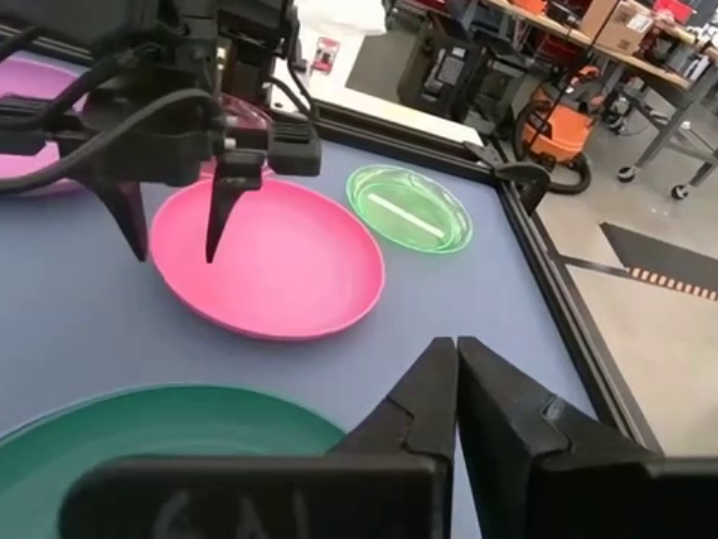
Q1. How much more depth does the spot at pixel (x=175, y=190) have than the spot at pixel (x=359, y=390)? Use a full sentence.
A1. The distance from the camera to the spot at pixel (x=175, y=190) exceeds that to the spot at pixel (x=359, y=390) by 0.09 metres.

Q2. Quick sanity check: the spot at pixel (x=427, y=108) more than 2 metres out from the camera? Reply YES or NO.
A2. YES

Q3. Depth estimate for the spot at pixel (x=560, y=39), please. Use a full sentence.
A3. The camera sees the spot at pixel (x=560, y=39) at a depth of 3.13 metres.

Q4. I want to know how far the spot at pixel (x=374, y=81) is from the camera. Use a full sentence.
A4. From the lens, the spot at pixel (x=374, y=81) is about 2.84 metres away.

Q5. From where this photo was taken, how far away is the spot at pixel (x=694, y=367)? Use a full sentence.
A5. The distance from the camera to the spot at pixel (x=694, y=367) is 1.93 metres.

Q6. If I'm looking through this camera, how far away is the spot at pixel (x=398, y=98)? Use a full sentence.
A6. The spot at pixel (x=398, y=98) lies at roughly 2.80 metres from the camera.

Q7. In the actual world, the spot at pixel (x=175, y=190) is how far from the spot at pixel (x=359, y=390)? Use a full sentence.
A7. In the real scene, the spot at pixel (x=175, y=190) and the spot at pixel (x=359, y=390) are separated by 0.25 metres, point to point.

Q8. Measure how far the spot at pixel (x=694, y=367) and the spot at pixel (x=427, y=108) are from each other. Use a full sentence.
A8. A string stretched from the spot at pixel (x=694, y=367) to the spot at pixel (x=427, y=108) would measure 1.85 metres.

